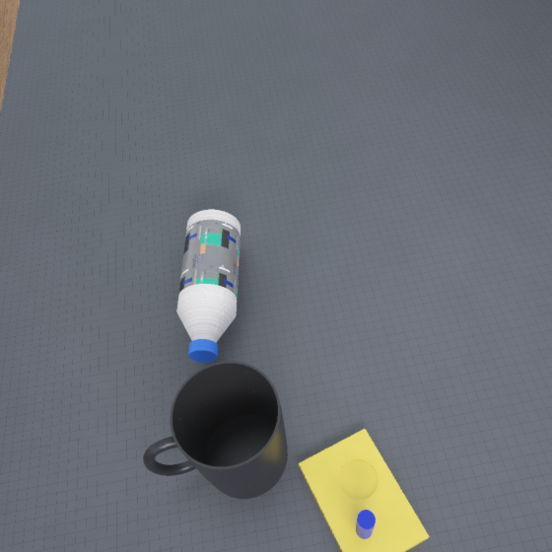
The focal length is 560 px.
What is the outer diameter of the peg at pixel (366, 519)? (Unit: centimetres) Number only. 1.5
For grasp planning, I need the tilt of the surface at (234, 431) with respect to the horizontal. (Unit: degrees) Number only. 0
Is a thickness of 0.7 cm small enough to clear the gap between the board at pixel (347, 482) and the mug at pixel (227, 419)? yes
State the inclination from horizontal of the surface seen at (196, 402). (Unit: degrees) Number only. 89
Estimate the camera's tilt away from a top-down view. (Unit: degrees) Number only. 34
